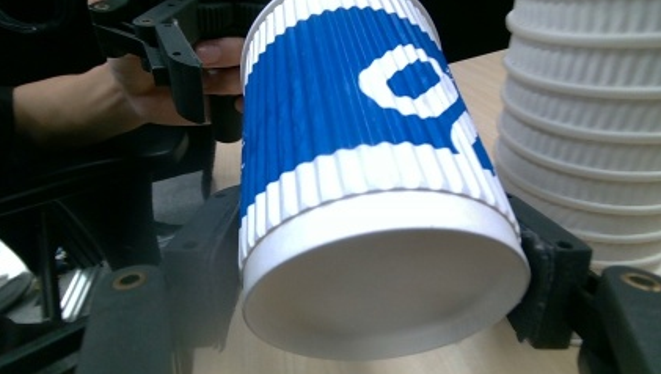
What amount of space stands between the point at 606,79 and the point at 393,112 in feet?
0.290

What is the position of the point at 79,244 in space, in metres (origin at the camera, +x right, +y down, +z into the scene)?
(-0.902, 0.206, 1.212)

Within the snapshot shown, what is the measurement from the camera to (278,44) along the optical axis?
0.079 meters

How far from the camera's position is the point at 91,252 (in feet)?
4.066

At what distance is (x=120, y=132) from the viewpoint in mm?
363

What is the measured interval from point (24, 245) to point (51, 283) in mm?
153

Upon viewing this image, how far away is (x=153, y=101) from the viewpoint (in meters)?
0.259

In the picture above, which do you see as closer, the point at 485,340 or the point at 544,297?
the point at 544,297

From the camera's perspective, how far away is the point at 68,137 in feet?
1.179

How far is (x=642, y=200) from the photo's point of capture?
12.2cm

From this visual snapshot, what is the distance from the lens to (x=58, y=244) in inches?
47.43

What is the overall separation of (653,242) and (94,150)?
0.456 metres

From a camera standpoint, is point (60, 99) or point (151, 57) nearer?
point (151, 57)

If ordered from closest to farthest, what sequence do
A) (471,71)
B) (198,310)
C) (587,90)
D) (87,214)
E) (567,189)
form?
(198,310)
(587,90)
(567,189)
(87,214)
(471,71)

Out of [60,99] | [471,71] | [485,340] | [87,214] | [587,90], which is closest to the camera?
[587,90]

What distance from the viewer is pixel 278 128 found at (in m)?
0.065

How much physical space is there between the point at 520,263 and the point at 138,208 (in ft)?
1.475

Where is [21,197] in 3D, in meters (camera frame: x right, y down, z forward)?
(-0.342, 0.011, 0.374)

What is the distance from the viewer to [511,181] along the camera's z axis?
153 mm

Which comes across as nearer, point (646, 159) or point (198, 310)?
point (198, 310)

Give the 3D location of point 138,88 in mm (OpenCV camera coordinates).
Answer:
(-140, -72, 248)

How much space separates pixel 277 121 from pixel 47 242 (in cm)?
145.5

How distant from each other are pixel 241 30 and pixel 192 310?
171 mm
